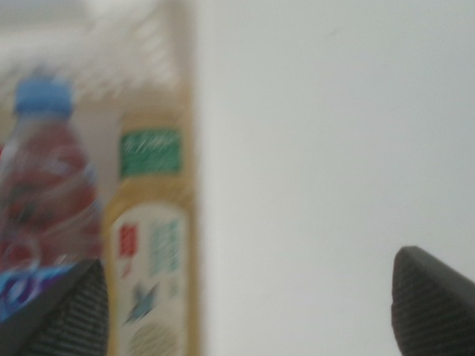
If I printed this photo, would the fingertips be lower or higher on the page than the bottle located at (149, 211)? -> lower
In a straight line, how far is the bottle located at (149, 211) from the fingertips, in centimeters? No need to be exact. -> 14
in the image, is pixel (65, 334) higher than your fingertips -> no
